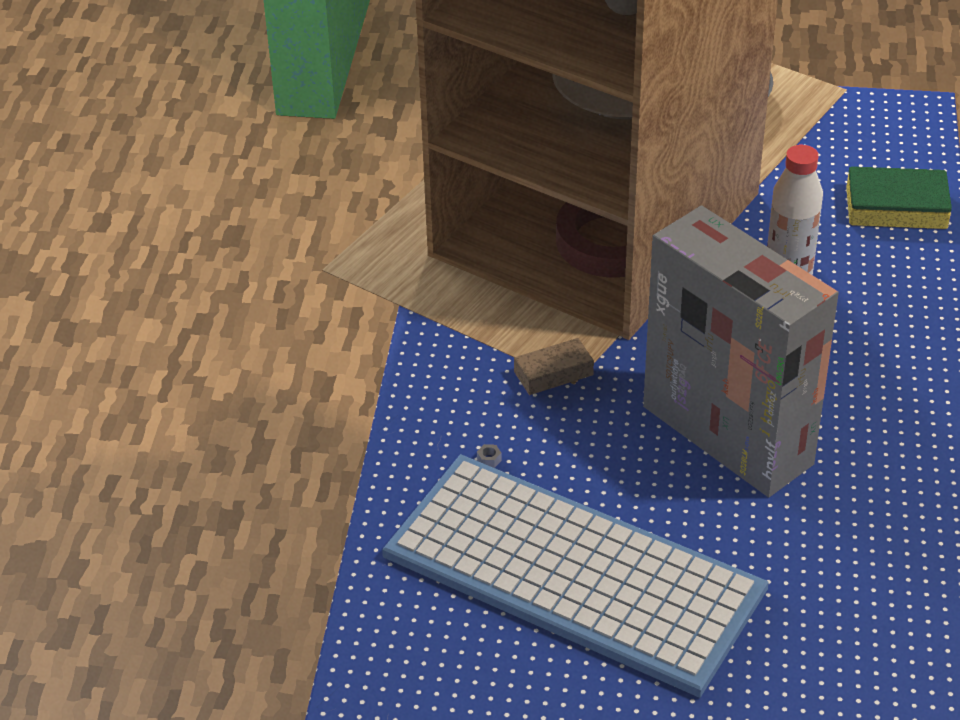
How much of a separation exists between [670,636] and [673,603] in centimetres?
3.6

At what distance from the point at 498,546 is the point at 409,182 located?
6.470 ft

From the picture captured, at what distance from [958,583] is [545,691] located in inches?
14.44

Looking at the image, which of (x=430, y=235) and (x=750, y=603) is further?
(x=430, y=235)

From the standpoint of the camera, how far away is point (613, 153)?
1863 mm

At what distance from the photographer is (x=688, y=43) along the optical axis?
68.40 inches

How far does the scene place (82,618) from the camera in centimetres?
285.4

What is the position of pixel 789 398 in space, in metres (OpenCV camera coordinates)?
(0.261, 0.032, 1.661)

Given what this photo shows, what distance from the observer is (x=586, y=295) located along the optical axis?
1923 mm

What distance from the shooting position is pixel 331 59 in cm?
364.1

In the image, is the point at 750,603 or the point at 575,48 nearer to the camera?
the point at 750,603

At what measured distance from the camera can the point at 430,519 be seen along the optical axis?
1704mm

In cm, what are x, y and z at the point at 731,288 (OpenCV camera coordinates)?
(20.8, -5.9, 163.0)

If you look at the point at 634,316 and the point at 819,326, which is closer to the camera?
the point at 819,326

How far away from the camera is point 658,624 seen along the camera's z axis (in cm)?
161.2

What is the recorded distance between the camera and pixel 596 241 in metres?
1.983

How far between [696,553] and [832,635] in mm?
133
